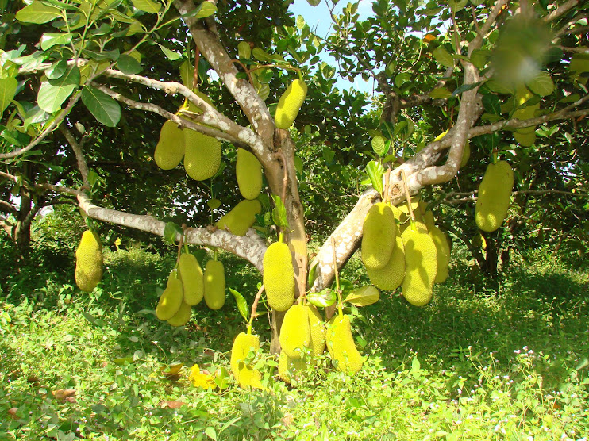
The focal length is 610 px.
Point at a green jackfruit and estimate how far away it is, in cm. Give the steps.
Position in the image: (418, 265)
Endpoints: (417, 222), (419, 305)
Apparent size = sqrt((419 - 417)^2 + (305 - 222)^2) = 83 px
Real size ≈ 38.2 cm
Distance from the camera = focal length * real size / apparent size = 610 * 38.2 / 83 = 280.7 cm
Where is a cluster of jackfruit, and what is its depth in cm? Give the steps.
Position in the image: (405, 251)
Endpoints: (379, 203), (430, 299)
Apparent size = sqrt((430 - 379)^2 + (299 - 203)^2) = 109 px
Real size ≈ 50.1 cm
Distance from the camera = focal length * real size / apparent size = 610 * 50.1 / 109 = 280.4 cm
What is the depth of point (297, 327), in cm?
268.5
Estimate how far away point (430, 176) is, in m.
2.86
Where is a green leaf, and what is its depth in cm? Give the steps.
Position in the image: (102, 106)
Endpoints: (83, 88), (117, 122)
Apparent size = sqrt((117 - 83)^2 + (122 - 88)^2) = 48 px
Real size ≈ 18.5 cm
Distance from the camera = focal length * real size / apparent size = 610 * 18.5 / 48 = 235.1 cm
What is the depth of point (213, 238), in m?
3.26
